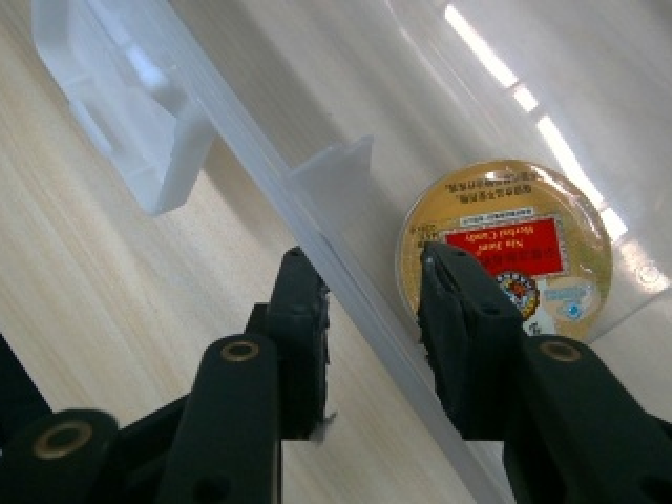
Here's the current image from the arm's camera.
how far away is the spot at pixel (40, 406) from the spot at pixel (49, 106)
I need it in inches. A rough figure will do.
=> 5 inches
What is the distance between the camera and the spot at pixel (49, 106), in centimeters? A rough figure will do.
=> 19 centimeters
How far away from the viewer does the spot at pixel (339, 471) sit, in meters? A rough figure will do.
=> 0.17 meters
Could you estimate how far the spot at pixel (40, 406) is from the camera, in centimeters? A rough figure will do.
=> 19 centimeters
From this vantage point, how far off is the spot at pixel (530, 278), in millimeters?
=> 148 millimeters
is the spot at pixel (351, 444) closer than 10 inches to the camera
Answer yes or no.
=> yes
